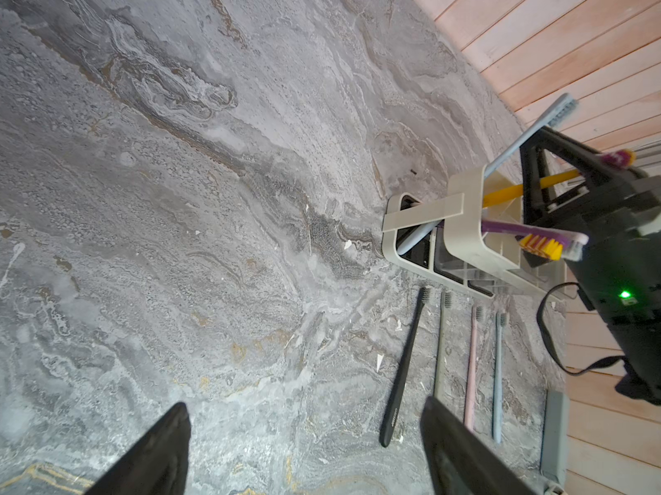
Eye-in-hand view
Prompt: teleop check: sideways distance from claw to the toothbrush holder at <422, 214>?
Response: 123 mm right

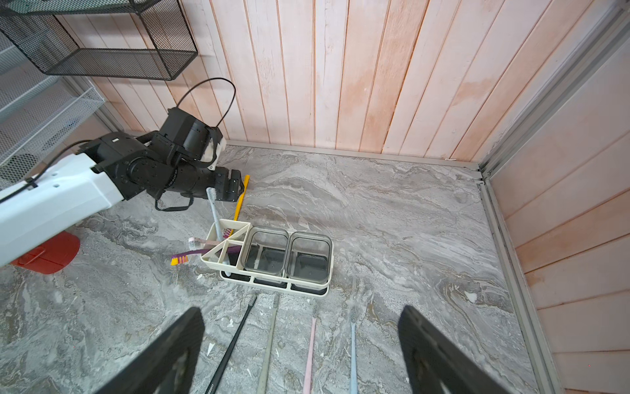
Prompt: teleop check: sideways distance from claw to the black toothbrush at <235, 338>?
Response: 128 mm left

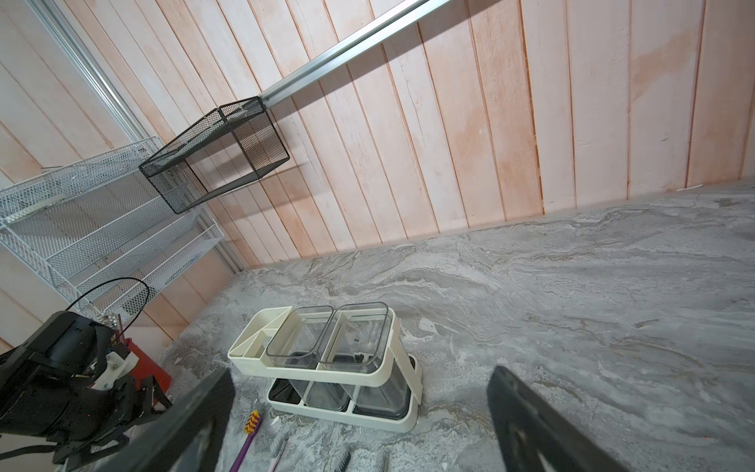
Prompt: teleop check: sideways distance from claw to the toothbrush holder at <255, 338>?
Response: 152 mm left

